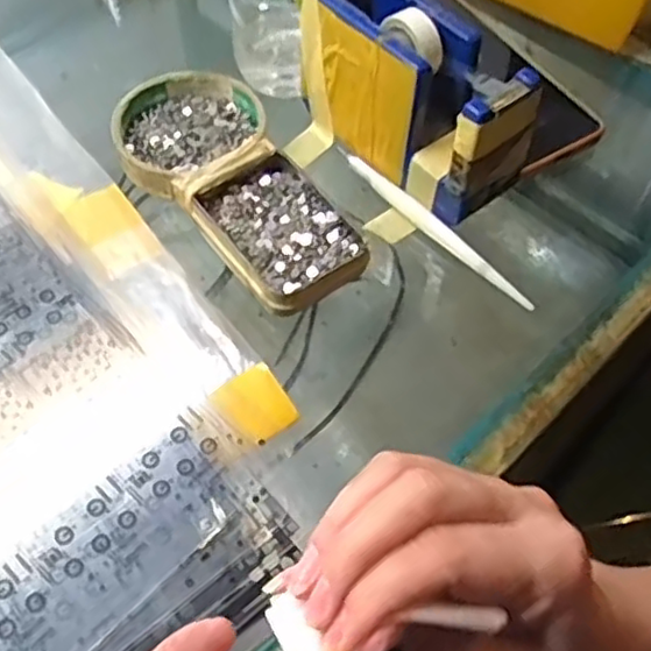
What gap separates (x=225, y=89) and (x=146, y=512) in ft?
0.854

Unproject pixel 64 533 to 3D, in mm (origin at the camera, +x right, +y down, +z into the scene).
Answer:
(-104, 83, 301)

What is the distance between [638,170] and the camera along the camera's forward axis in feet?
2.332

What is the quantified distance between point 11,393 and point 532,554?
0.766ft

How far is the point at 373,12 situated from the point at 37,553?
315 millimetres

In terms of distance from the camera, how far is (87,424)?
1.070 feet

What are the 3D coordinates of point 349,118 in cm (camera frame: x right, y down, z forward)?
(1.4, -11.6, 42.6)

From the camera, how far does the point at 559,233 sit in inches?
24.79

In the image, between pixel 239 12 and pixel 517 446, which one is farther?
pixel 239 12

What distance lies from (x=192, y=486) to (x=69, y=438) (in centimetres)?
5.8

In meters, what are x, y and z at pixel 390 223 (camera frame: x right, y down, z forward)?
(0.036, -0.056, 0.414)

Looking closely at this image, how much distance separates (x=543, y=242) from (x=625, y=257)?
67mm

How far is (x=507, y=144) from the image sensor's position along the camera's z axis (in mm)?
376

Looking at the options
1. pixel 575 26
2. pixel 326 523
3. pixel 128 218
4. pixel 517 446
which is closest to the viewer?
pixel 326 523

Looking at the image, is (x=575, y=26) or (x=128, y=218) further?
(x=575, y=26)

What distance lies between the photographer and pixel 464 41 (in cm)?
37.6

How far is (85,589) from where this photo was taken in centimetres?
28.9

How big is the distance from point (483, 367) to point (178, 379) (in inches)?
11.59

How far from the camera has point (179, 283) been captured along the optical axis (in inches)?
14.64

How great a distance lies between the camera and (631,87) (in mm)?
527

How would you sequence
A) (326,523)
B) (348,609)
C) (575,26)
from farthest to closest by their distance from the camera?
(575,26) → (326,523) → (348,609)

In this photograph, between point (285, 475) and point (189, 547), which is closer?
point (189, 547)

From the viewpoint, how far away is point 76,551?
0.975 feet
